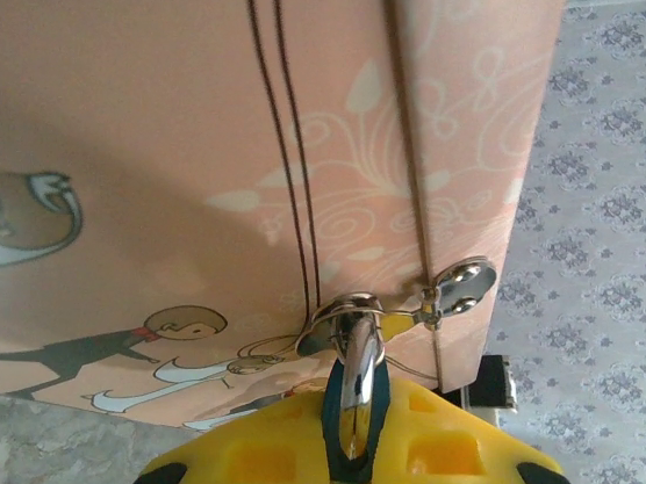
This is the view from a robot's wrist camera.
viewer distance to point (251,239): 63 mm
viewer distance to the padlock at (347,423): 70 mm
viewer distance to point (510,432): 601 mm
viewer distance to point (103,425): 196 mm
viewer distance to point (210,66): 42 mm
